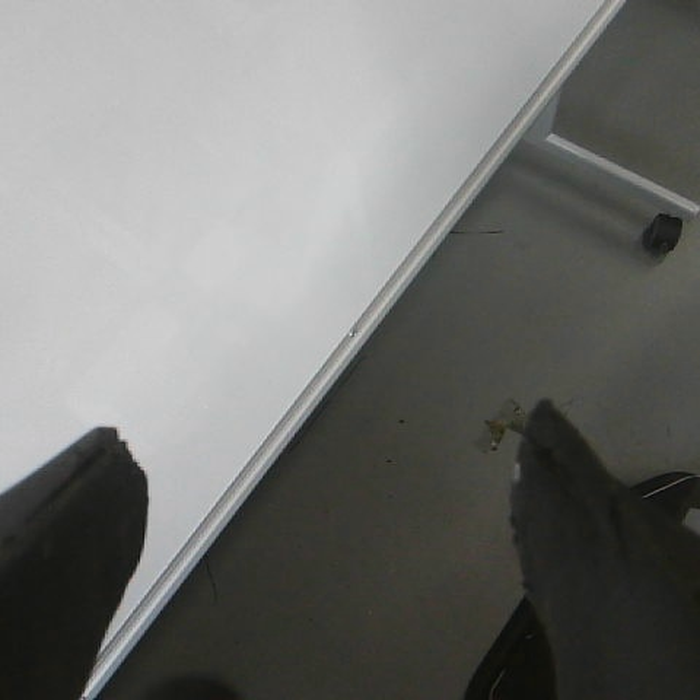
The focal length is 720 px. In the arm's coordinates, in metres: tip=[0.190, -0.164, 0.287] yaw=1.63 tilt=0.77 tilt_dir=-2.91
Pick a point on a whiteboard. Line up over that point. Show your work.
Whiteboard: pixel (140, 212)
Where the gripper would land: (411, 612)
Gap right in the image ≈ -0.124 m
Gap up in the image ≈ 0.177 m
Image right, in the arm's axes = (cos(yaw), sin(yaw)) = (cos(1.63), sin(1.63)) = (-0.059, 0.998)
Image up, in the arm's axes = (-sin(yaw), cos(yaw)) = (-0.998, -0.059)
Move = gap right × image right + gap up × image up = -0.124 × (-0.059, 0.998) + 0.177 × (-0.998, -0.059) = (-0.169, -0.134) m
Target = tip + move = (0.190, -0.164) + (-0.169, -0.134) = (0.021, -0.298) m
Distance to move = √((-0.169)² + (-0.134)²) = 0.216 m
Lined up before the move (within 0.02 m)? 0.216 ≥ 0.02, so no
